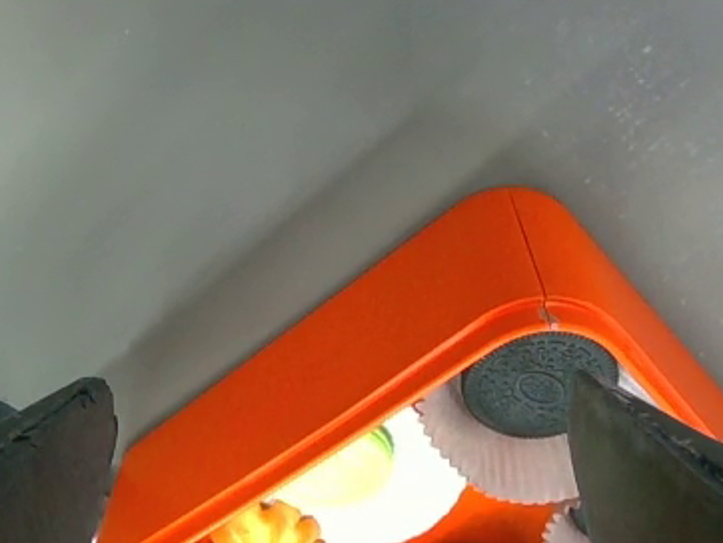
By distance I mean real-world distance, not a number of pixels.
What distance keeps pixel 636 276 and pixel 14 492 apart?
0.181m

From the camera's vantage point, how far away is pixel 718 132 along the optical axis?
0.205m

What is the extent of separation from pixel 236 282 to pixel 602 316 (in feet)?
0.345

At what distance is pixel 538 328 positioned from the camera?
0.166 m

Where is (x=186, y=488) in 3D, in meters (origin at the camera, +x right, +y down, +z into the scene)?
(-0.050, 0.062, 0.218)

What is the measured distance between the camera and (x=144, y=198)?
0.698 feet

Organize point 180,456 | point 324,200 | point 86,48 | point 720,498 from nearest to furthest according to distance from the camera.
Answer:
point 720,498
point 86,48
point 324,200
point 180,456

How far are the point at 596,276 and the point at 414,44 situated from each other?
71mm

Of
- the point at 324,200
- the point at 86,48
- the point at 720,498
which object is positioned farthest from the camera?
the point at 324,200

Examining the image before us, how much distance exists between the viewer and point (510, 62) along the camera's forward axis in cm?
19.4

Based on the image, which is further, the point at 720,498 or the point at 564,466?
the point at 564,466

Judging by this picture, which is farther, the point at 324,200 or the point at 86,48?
the point at 324,200

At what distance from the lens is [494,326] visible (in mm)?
171

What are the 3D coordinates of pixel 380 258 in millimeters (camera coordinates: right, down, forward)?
(5, -4, 224)

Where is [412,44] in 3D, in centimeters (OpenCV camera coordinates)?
(1.2, -5.5, 19.1)

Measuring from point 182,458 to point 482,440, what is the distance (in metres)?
0.092

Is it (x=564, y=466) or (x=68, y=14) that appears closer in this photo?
(x=68, y=14)

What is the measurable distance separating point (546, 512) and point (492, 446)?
56 millimetres

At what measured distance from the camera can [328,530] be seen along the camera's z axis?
11.09 inches

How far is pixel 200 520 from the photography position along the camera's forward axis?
0.204m

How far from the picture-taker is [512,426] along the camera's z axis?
242 millimetres

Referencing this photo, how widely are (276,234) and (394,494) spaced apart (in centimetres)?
10.6

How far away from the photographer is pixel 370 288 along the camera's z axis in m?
0.218
